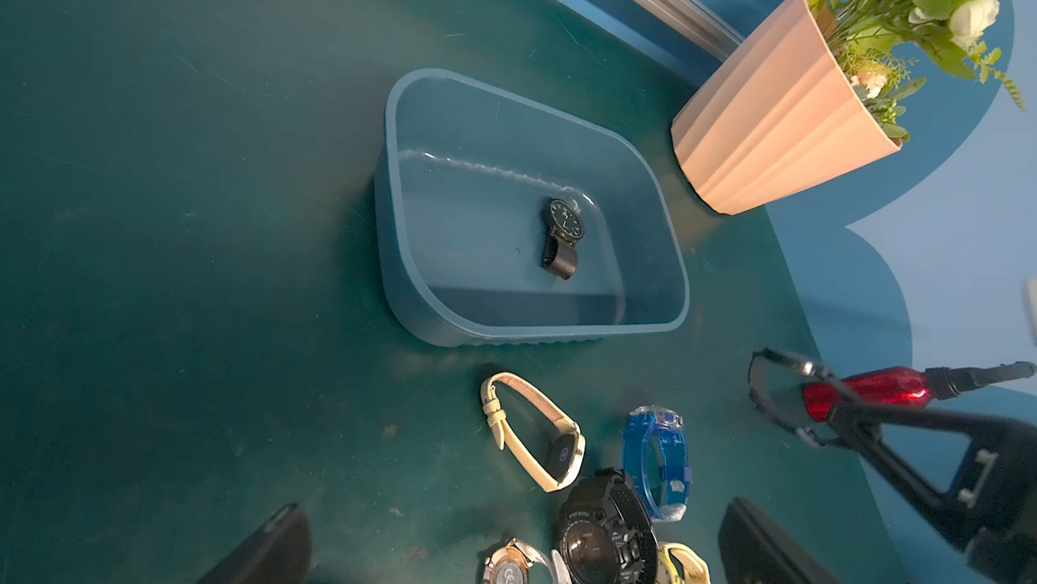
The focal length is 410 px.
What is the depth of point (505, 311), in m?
0.29
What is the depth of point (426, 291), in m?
0.20
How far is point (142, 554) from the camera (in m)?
0.16
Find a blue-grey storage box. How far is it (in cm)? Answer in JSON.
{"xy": [480, 154], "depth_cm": 32.1}
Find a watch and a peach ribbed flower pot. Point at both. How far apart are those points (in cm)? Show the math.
Watch: pixel (553, 475), depth ≈ 25.9 cm
Peach ribbed flower pot: pixel (774, 128), depth ≈ 44.1 cm
Difference across the image ≈ 36.4 cm
Depth difference = 44.1 − 25.9 = 18.2 cm
Straight-line distance = √(difference across the image² + depth difference²) = √(36.4² + 18.2²) = 40.7 cm
